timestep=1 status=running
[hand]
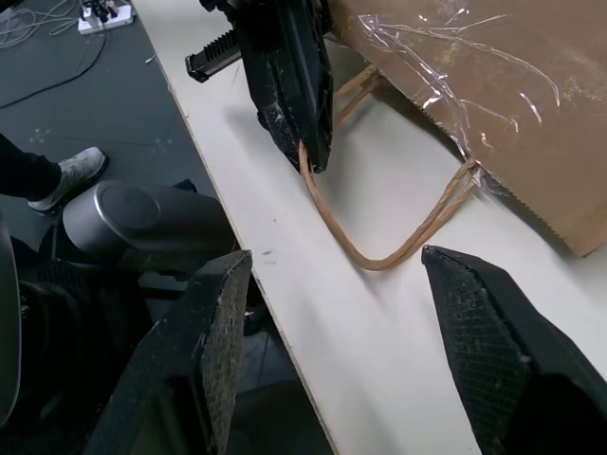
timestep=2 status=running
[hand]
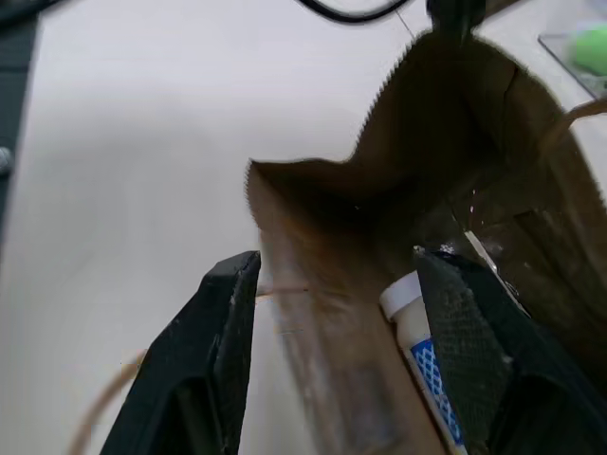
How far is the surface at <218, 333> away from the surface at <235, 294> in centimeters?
Around 1.0cm.
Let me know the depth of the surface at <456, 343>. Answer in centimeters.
Around 7.5cm.
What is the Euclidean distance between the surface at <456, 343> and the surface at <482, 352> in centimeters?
Around 1.0cm.
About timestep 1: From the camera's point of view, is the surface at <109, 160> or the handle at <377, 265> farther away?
The surface at <109, 160>.
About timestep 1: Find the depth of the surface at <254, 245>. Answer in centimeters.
Around 19.3cm.
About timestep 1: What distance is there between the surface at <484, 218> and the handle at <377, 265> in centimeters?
Around 5.6cm.
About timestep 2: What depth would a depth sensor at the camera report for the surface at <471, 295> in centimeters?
Around 6.9cm.
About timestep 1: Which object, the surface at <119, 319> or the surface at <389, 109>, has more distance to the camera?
The surface at <119, 319>.
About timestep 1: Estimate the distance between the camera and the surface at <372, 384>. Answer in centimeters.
Around 15.6cm.
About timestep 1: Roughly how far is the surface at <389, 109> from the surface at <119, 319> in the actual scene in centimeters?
Around 27.8cm.
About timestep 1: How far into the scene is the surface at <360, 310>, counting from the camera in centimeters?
Around 17.0cm.
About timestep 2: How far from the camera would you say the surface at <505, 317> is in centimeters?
Around 6.4cm.
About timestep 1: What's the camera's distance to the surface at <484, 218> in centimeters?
Around 17.3cm.
